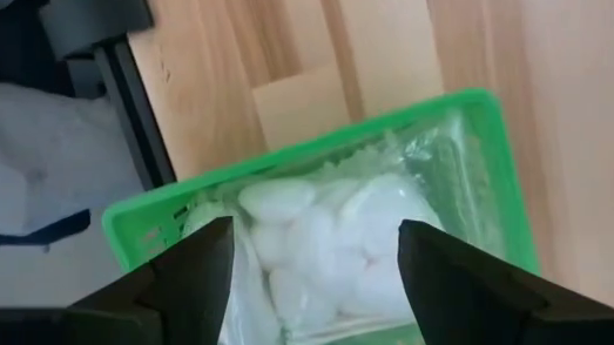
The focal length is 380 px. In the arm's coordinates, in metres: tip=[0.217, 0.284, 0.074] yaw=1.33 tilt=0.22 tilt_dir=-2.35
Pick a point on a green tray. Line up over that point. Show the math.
Green tray: at (142, 222)
Spot straight below the gripper: (327, 191)
Error right in the picture: about -0.076 m
Error up in the picture: about -0.018 m
Picture right, in the arm's axes = (cos(yaw), sin(yaw)) = (cos(1.33), sin(1.33)) = (0.238, 0.971)
Picture up, in the arm's axes = (-sin(yaw), cos(yaw)) = (-0.971, 0.238)
Move = error right * picture right + error up * picture up = -0.076 * (0.238, 0.971) + (-0.018) * (-0.971, 0.238) = (-0.001, -0.078) m
Goal = tip + move = (0.217, 0.284) + (-0.001, -0.078) = (0.216, 0.206) m
Length of the move = sqrt((-0.001)^2 + (-0.078)^2) = 0.078 m
Already lined up (within 0.02 m)? 0.078 >= 0.02, so no
